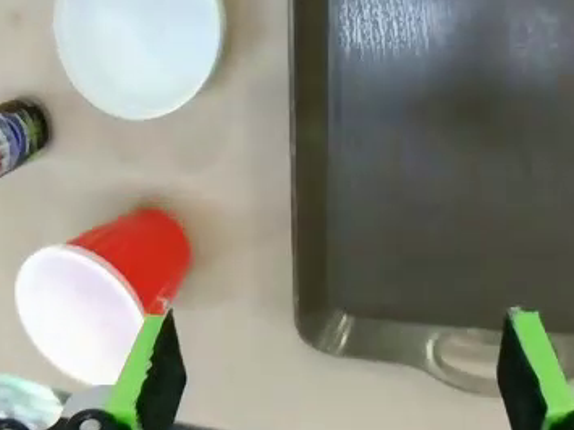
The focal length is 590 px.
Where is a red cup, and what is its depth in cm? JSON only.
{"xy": [143, 244], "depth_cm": 37.6}
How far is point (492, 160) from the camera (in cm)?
36.1
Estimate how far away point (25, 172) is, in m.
0.443
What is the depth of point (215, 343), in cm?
45.4
